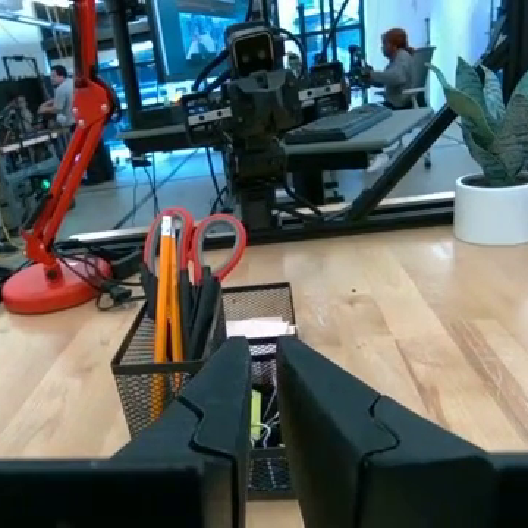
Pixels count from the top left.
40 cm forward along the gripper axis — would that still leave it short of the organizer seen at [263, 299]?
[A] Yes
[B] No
[B]
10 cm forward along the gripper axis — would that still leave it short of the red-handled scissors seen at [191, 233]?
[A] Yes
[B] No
[A]
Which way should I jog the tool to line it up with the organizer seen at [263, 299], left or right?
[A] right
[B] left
[A]
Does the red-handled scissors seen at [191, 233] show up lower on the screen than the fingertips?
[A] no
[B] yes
[A]
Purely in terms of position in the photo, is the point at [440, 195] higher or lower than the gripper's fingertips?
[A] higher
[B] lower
[A]
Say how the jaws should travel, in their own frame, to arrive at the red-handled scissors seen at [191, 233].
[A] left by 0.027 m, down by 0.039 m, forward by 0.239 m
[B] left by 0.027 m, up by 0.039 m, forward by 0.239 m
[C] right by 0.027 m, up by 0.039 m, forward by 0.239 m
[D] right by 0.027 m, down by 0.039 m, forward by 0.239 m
[A]
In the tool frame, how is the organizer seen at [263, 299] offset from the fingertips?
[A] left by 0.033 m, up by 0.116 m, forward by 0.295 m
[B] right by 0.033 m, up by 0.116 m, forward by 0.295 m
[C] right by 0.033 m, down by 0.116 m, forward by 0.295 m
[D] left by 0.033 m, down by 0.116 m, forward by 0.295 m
[C]
